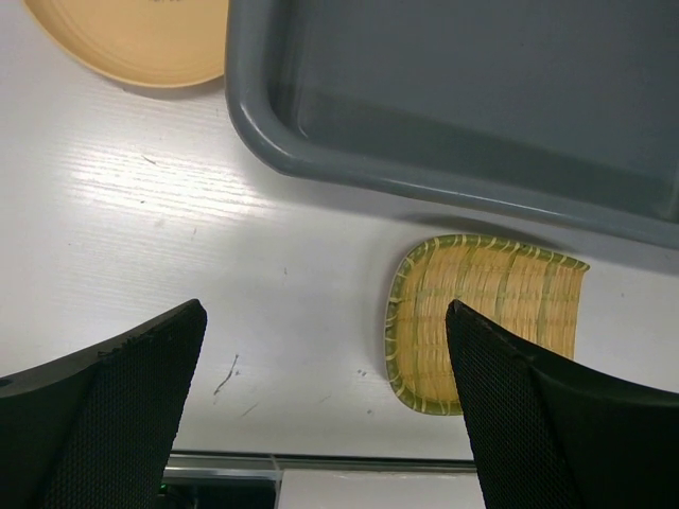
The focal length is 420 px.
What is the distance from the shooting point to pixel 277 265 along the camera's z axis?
369 millimetres

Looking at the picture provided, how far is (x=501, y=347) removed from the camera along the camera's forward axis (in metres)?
0.098

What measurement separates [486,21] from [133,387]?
1.407ft

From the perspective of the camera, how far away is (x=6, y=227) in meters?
0.320

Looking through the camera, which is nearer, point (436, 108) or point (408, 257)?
point (408, 257)

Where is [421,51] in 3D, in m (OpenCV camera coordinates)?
(0.075, -0.189, 0.377)

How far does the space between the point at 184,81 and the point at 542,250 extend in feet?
1.138

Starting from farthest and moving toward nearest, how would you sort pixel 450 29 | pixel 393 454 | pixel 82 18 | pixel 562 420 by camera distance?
1. pixel 393 454
2. pixel 450 29
3. pixel 82 18
4. pixel 562 420

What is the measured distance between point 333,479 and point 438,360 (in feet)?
0.497

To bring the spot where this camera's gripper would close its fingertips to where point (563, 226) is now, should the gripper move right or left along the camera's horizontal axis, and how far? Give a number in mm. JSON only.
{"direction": "right", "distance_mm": 153}

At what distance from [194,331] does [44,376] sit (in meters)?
0.058

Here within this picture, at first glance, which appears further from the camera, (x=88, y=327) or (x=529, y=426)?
(x=88, y=327)

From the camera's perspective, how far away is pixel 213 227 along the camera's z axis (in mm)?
354

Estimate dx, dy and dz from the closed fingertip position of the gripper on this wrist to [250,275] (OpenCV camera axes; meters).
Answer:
(-0.071, -0.002, 0.215)

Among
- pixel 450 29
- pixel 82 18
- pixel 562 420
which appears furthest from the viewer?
pixel 450 29

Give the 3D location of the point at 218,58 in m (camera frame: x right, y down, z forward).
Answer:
(-0.098, -0.161, 0.334)

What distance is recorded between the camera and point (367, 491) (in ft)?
1.321

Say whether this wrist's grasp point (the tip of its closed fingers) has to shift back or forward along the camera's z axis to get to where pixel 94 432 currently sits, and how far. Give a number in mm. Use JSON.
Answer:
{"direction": "back", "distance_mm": 67}

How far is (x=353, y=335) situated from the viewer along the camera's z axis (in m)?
0.390

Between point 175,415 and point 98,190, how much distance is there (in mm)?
275

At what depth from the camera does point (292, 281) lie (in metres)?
0.373

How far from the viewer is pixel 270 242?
366mm

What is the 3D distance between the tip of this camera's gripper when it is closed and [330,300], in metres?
0.234

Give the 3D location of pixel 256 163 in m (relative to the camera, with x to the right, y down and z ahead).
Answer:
(-0.071, -0.081, 0.357)

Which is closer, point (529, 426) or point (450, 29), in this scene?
point (529, 426)

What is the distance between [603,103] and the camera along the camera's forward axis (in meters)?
0.423

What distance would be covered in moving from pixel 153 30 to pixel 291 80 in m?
0.113
